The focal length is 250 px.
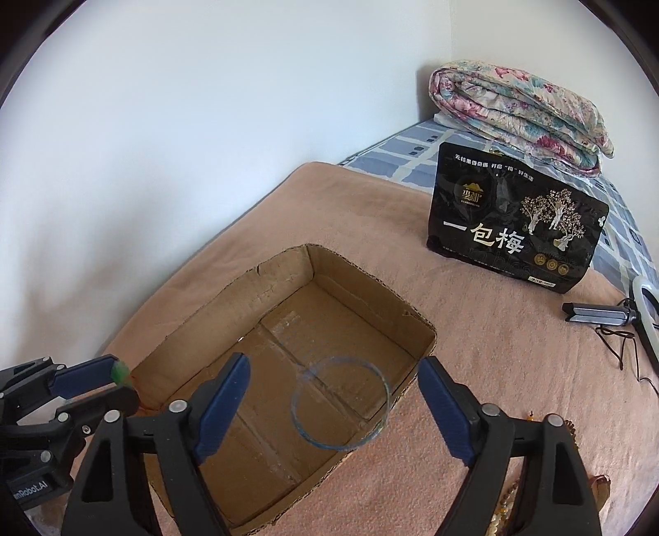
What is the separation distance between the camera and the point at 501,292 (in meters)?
0.27

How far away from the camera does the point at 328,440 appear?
0.19m

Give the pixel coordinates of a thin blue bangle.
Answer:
[341, 403]

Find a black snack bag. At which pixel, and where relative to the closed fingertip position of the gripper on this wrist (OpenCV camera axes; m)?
(515, 235), offset (0.224, -0.099, 0.117)

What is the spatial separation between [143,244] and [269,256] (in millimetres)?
199

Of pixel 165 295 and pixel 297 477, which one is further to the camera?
pixel 165 295

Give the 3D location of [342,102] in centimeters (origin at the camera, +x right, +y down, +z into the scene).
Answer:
(2.4, -42.5, 47.4)

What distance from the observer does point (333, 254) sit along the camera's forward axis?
0.798 feet

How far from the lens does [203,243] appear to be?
1.263 ft

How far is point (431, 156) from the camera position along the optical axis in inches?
22.09

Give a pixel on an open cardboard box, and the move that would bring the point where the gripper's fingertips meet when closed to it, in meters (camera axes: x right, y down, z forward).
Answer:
[360, 276], offset (0.025, -0.046, 0.101)

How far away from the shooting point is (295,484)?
0.539 ft

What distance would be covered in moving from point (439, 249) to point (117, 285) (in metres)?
0.47

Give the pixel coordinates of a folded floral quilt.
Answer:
(519, 111)

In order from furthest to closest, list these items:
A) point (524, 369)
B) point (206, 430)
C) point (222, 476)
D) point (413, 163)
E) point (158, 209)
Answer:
point (413, 163) → point (158, 209) → point (524, 369) → point (222, 476) → point (206, 430)

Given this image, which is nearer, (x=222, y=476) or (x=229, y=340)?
(x=222, y=476)

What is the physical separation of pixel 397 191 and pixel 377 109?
0.37m

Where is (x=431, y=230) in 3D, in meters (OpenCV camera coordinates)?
(0.129, -0.072, 0.307)

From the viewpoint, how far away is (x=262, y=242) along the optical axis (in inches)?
14.29

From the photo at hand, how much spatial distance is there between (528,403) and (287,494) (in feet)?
0.81

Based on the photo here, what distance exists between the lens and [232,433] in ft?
0.64
